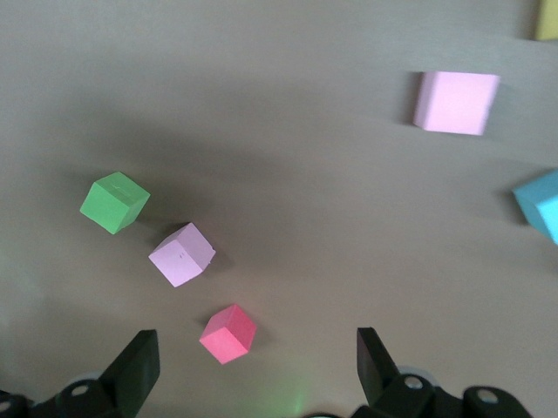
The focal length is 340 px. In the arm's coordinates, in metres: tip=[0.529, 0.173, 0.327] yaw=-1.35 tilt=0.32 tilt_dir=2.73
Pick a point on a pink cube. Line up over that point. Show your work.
Pink cube: pixel (183, 256)
Spot straight below the gripper: (317, 167)
Error right in the picture ≈ -0.181 m
Error up in the picture ≈ -0.119 m
Picture right, in the arm's axes = (cos(yaw), sin(yaw)) = (cos(-1.35), sin(-1.35)) = (0.219, -0.976)
Picture up, in the arm's axes = (-sin(yaw), cos(yaw)) = (0.976, 0.219)
Move = error right * picture right + error up * picture up = -0.181 * (0.219, -0.976) + (-0.119) * (0.976, 0.219) = (-0.156, 0.151) m
Target = tip + move = (0.529, 0.173) + (-0.156, 0.151) = (0.373, 0.324) m
Length of the move = sqrt((-0.156)^2 + 0.151^2) = 0.217 m
Lined up before moving (within 0.02 m)? 0.217 >= 0.02, so no
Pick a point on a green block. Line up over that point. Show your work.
Green block: pixel (115, 200)
Spot straight below the gripper: (317, 167)
Error right in the picture ≈ -0.268 m
Error up in the picture ≈ -0.038 m
Picture right, in the arm's axes = (cos(yaw), sin(yaw)) = (cos(-1.35), sin(-1.35)) = (0.219, -0.976)
Picture up, in the arm's axes = (-sin(yaw), cos(yaw)) = (0.976, 0.219)
Move = error right * picture right + error up * picture up = -0.268 * (0.219, -0.976) + (-0.038) * (0.976, 0.219) = (-0.096, 0.253) m
Target = tip + move = (0.529, 0.173) + (-0.096, 0.253) = (0.433, 0.426) m
Length of the move = sqrt((-0.096)^2 + 0.253^2) = 0.271 m
Lined up before moving (within 0.02 m)? 0.271 >= 0.02, so no
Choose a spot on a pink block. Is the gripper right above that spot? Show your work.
Pink block: pixel (456, 100)
Spot straight below the gripper: (317, 167)
Error right in the picture ≈ 0.151 m
Error up in the picture ≈ 0.093 m
Picture right, in the arm's axes = (cos(yaw), sin(yaw)) = (cos(-1.35), sin(-1.35)) = (0.219, -0.976)
Picture up, in the arm's axes = (-sin(yaw), cos(yaw)) = (0.976, 0.219)
Move = error right * picture right + error up * picture up = 0.151 * (0.219, -0.976) + 0.093 * (0.976, 0.219) = (0.124, -0.127) m
Target = tip + move = (0.529, 0.173) + (0.124, -0.127) = (0.653, 0.046) m
Length of the move = sqrt(0.124^2 + (-0.127)^2) = 0.177 m
Lined up (within 0.02 m)? 0.177 >= 0.02, so no
